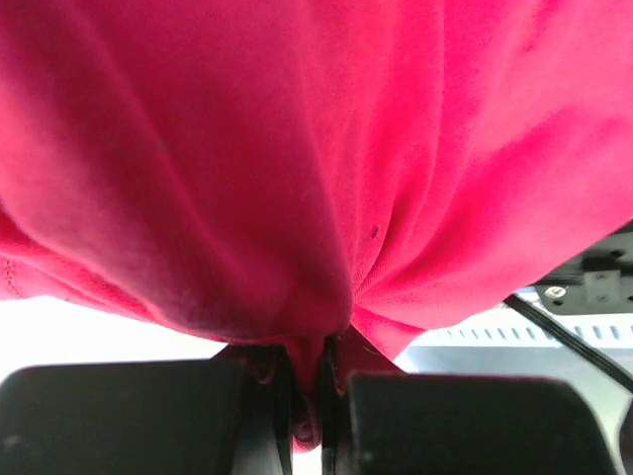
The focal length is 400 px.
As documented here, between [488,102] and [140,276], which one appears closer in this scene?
[140,276]

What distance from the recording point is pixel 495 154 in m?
0.153

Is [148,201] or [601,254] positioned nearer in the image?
[148,201]

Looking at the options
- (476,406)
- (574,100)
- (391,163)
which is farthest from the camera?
(574,100)

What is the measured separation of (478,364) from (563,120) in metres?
0.270

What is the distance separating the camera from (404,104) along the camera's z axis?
125mm

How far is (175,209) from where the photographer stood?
0.093 m

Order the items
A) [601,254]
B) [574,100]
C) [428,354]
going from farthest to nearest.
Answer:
[428,354], [601,254], [574,100]

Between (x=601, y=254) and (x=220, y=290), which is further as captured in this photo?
(x=601, y=254)

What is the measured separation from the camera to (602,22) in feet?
0.456

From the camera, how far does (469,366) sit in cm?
37.0

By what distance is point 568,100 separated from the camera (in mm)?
151

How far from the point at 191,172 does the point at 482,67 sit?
0.100 meters

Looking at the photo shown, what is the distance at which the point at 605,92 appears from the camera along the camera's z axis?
15.1cm

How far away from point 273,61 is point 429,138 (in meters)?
0.059

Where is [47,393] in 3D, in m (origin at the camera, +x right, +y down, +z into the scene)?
(-0.022, 0.013, 0.032)

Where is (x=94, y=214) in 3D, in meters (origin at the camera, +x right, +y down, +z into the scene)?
(-0.050, -0.005, 0.088)

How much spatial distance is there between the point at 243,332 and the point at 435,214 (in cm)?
8.8

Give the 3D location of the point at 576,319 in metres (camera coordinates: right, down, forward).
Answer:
(0.184, 0.058, 0.275)

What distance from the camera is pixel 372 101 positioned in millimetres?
120

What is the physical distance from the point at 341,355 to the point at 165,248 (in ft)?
0.153

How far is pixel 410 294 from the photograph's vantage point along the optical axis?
6.36 inches

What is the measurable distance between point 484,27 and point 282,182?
84 millimetres
